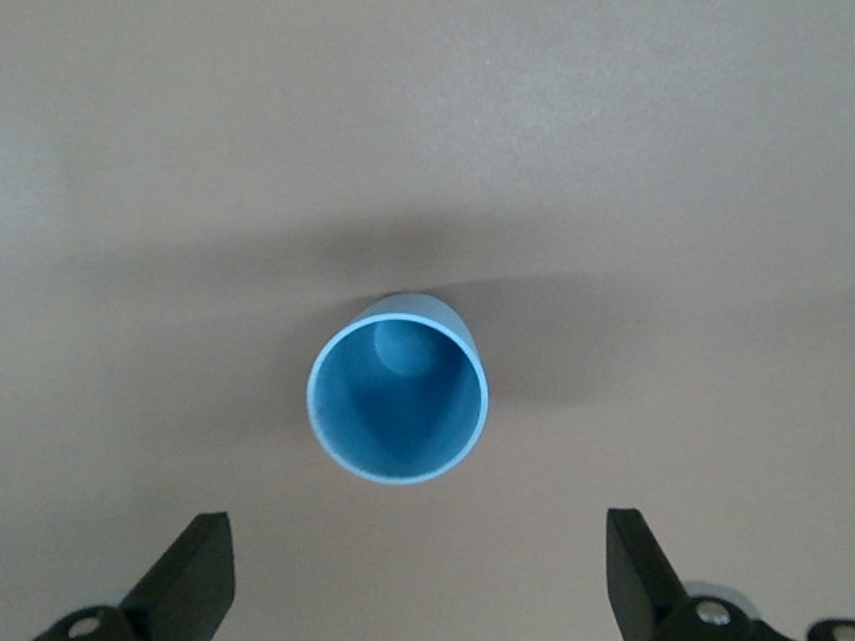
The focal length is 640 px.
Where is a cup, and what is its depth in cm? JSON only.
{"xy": [397, 383], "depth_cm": 37.9}
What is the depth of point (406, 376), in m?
0.389
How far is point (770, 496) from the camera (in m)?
0.403
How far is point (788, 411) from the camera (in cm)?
39.2
